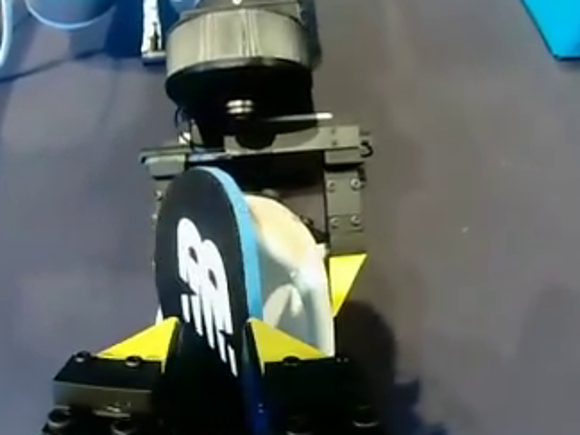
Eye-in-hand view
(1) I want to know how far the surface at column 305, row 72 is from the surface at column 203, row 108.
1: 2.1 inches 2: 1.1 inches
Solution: 1
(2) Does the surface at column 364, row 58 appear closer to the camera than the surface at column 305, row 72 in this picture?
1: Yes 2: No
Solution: 2
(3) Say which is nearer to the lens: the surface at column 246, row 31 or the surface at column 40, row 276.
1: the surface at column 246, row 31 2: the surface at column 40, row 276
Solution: 1
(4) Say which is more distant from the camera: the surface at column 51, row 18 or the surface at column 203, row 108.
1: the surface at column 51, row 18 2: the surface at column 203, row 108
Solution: 1
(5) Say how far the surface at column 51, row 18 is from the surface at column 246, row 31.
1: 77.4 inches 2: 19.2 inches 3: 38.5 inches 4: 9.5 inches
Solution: 4
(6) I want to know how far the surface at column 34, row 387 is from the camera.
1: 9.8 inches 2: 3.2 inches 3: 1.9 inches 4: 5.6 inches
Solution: 1
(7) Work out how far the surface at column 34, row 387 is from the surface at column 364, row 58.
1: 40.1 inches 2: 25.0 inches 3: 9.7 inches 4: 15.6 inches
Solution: 4
